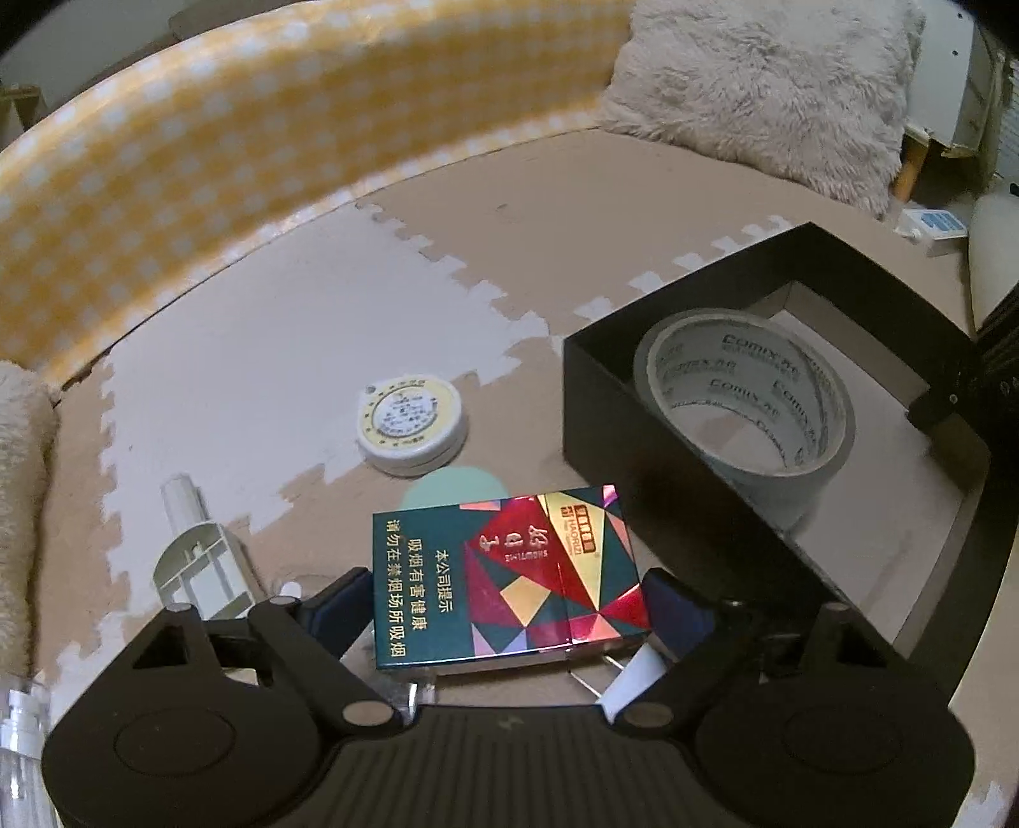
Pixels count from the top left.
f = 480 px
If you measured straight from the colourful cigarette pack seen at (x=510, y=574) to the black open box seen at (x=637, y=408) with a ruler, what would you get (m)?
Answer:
0.062 metres
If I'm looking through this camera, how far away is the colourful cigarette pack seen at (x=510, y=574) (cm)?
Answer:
13.8 centimetres
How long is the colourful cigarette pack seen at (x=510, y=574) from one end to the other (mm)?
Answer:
79 millimetres
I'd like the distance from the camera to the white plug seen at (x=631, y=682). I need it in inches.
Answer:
5.2 inches
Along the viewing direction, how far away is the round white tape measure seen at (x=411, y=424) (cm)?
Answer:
20.7 centimetres
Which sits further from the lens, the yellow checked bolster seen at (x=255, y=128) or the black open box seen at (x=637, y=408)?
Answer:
The yellow checked bolster
